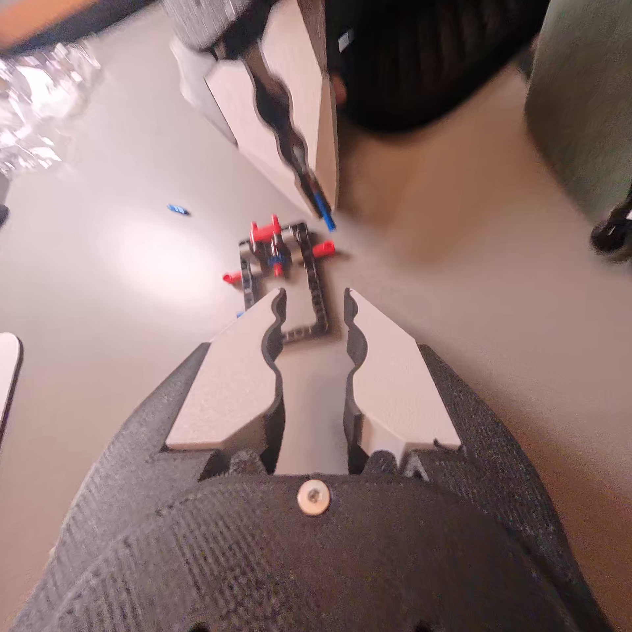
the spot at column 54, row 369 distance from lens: 22.9 cm
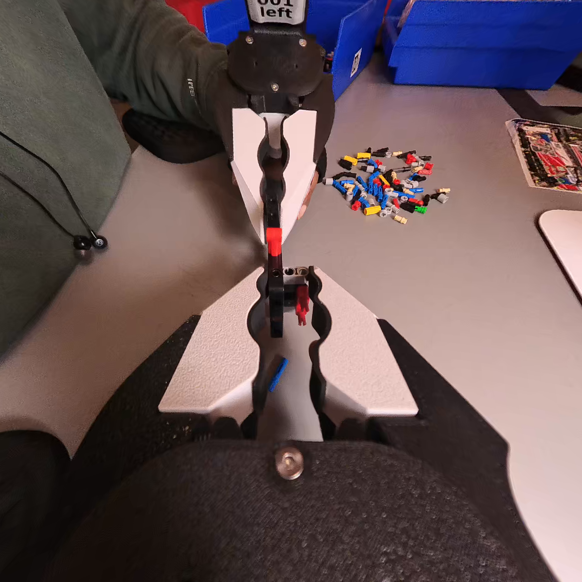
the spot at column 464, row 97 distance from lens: 41.6 cm
